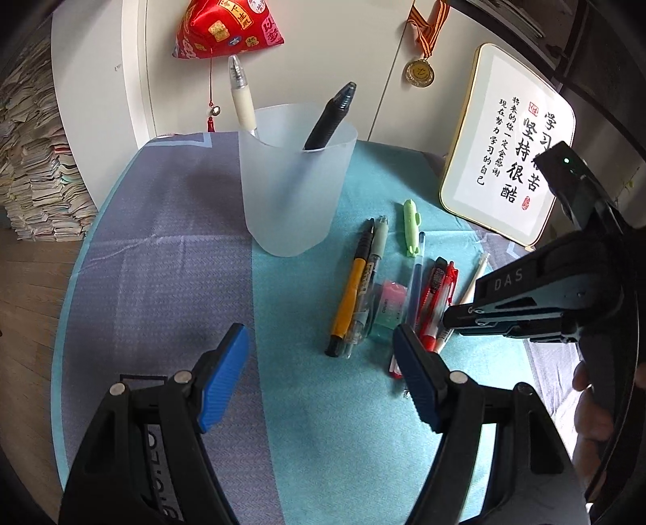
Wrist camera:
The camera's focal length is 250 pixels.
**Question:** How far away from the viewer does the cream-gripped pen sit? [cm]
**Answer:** 11 cm

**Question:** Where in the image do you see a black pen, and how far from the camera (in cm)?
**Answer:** (331, 117), 10 cm

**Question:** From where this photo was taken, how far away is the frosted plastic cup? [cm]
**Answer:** 13 cm

